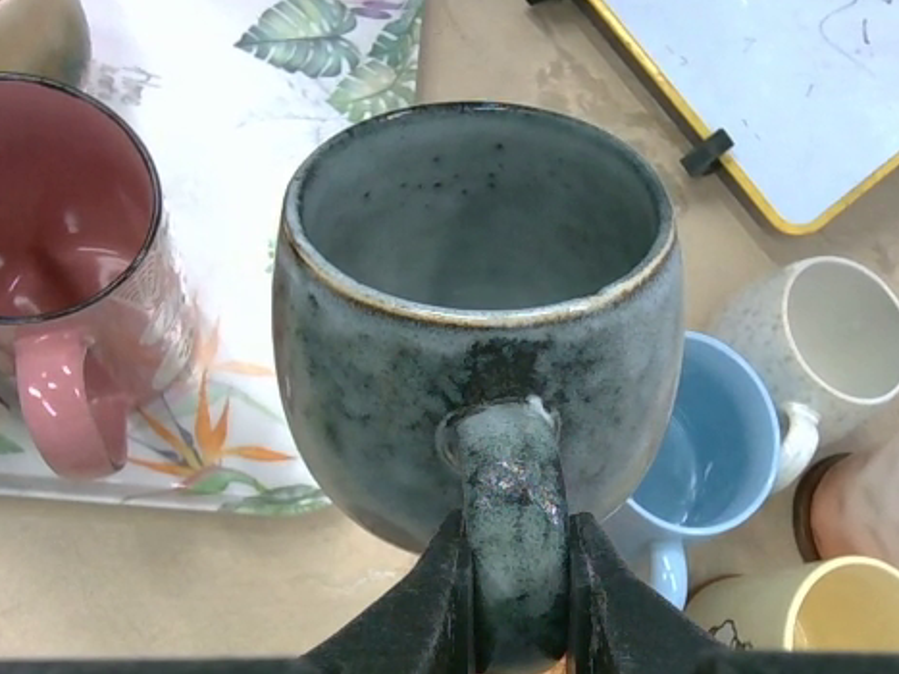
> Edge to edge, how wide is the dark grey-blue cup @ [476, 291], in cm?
8.3 cm
